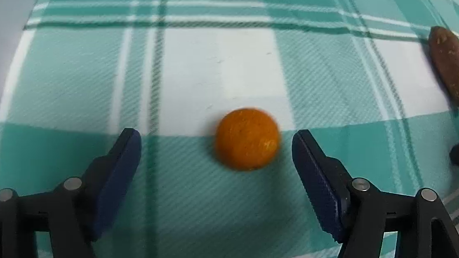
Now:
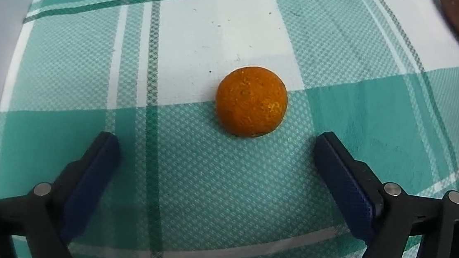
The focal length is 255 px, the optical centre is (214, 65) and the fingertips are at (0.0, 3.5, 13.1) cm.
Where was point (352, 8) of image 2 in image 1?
[345, 52]
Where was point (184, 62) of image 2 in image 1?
[185, 95]
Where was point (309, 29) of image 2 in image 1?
[303, 72]
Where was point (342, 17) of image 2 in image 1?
[335, 61]
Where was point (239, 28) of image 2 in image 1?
[238, 66]
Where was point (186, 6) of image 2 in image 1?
[189, 38]
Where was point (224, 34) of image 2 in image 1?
[224, 71]
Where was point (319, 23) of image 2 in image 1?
[313, 67]
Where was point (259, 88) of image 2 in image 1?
[256, 127]
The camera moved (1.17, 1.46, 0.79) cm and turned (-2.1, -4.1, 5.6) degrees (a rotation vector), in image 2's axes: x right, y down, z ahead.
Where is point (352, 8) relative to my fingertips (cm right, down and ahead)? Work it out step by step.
In image 1: (345, 52)
Lens distortion: too large to triangulate
Depth by eye ≈ 15.9 cm
Right of the camera ≈ 9.8 cm
Down from the camera ≈ -4.1 cm
From the fingertips = (right, down, depth) − fingertips = (9.8, -4.1, 15.9) − (0.0, 3.5, 13.1) = (9.8, -7.6, 2.8) cm
Is that point where the fingertips would close? no
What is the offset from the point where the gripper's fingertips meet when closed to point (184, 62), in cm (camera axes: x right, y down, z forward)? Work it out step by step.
In image 1: (185, 95)
Lens distortion: small
Corrected for the turn = (185, 95) rotated by (2.1, 4.1, -5.6) degrees = (206, 87)
Disparity in y = 87 − 62 = 25 px
Pixels from centre = 87 − 65 = 22 px
Depth = (focal length × move down − pixels from centre × move ahead) ÷ disparity = (255 × 1.46 − 22 × 0.79) ÷ 25 = (372.3 − 17.38) ÷ 25 = 354.92 ÷ 25 = 14.2 cm
Right of the camera = (x − centre x) × depth ÷ focal length = (184 − 214) × 14.2 ÷ 255 = -1.7 cm
Down from the camera = (y − centre y) × depth ÷ focal length = (62 − 65) × 14.2 ÷ 255 = -0.2 cm
From the fingertips = (right, down, depth) − fingertips = (-1.7, -0.2, 14.2) − (0.0, 3.5, 13.1) = (-1.7, -3.7, 1.1) cm
Is that point where the fingertips would close? no
